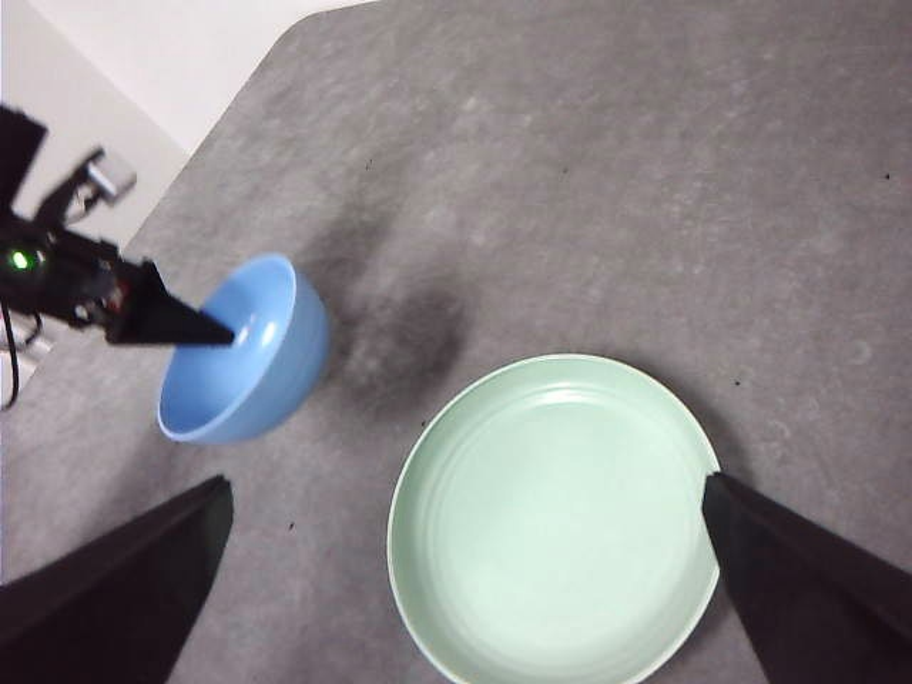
Given that the green plate @ (x=549, y=552) won't move, must the blue bowl @ (x=287, y=334) go left or right to reach it? Return JSON.
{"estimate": "right"}
The green plate @ (x=549, y=552) remains still. In the picture, must the blue bowl @ (x=287, y=334) travel down or up to get to it? Return JSON.
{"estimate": "down"}
